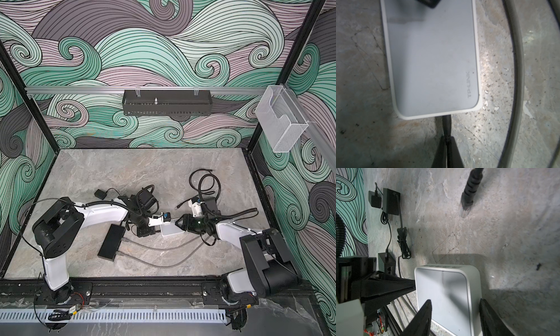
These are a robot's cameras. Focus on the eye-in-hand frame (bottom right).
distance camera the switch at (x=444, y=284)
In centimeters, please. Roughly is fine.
10 centimeters
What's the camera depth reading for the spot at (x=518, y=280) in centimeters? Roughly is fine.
7 centimeters
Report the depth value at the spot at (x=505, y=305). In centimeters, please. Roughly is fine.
8 centimeters
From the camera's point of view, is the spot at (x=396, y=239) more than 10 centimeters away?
Yes
